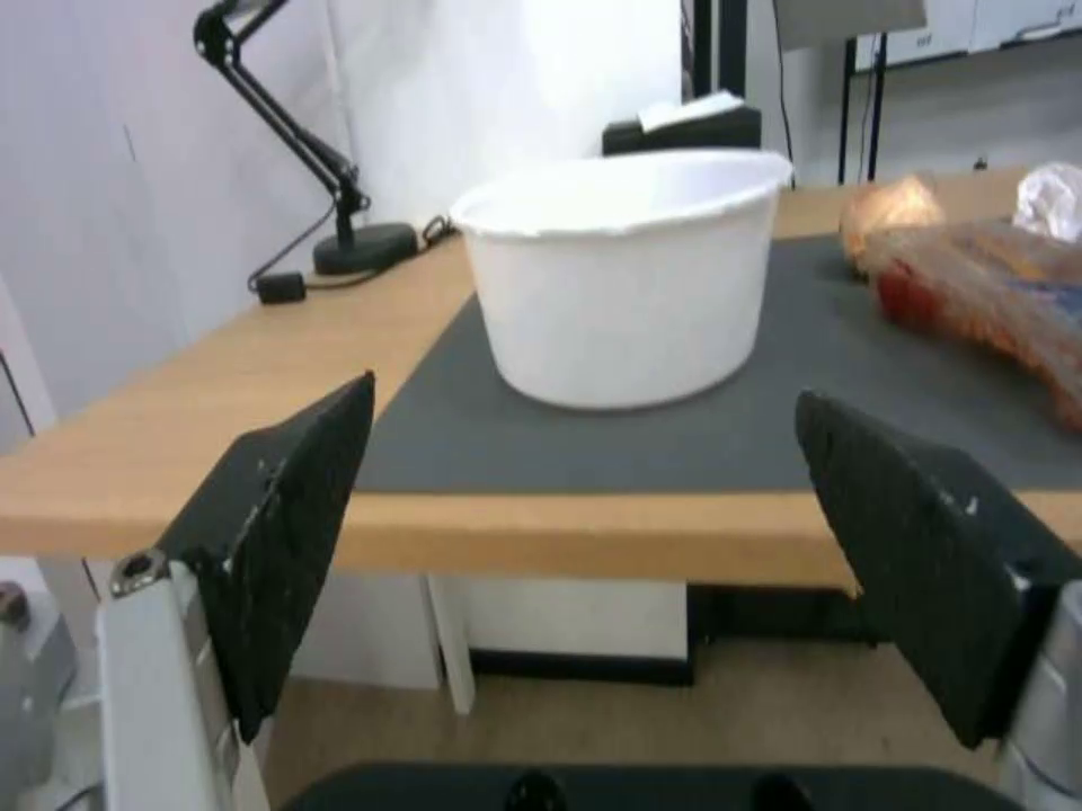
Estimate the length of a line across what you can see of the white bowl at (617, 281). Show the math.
Physical span: about 17.7 cm
Edge pixels: (479, 296), (766, 267)
Span in the image = sqrt((766 - 479)^2 + (296 - 267)^2) = 288 px
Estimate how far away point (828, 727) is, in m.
1.047
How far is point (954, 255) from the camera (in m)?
0.370
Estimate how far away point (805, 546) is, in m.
0.245
